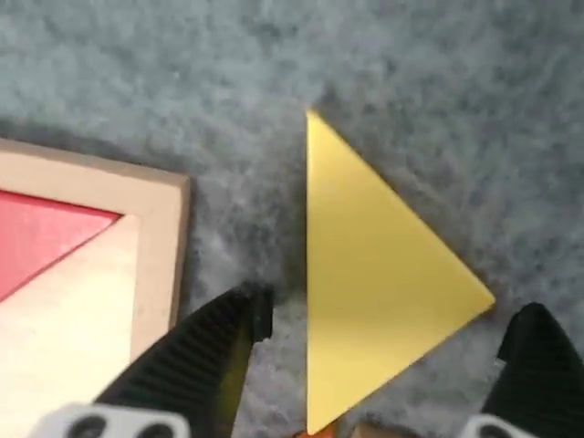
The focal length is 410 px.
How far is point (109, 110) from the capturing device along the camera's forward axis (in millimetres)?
98

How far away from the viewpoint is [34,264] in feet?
0.33

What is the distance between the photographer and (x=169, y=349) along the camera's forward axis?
0.290 feet

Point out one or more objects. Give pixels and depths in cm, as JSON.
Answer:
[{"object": "yellow triangle", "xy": [365, 265], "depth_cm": 10.3}]

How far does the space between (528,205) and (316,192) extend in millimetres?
54

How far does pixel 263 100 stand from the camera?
9.6cm

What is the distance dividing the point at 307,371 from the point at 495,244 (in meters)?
0.06

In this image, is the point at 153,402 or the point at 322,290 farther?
the point at 322,290

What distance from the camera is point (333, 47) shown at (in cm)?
9.2

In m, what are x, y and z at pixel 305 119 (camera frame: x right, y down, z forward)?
(0.001, -0.024, 0.097)

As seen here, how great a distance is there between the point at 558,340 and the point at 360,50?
7.9 cm

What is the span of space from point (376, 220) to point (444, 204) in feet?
0.06

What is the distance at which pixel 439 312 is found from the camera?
4.21 inches

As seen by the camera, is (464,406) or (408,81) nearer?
(408,81)

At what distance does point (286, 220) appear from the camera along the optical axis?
0.349 ft

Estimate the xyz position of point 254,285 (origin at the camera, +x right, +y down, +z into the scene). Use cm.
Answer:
(-1.3, 1.8, 11.3)

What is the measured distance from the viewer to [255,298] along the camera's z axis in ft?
0.36

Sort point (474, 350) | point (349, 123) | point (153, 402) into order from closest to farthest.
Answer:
point (153, 402), point (349, 123), point (474, 350)
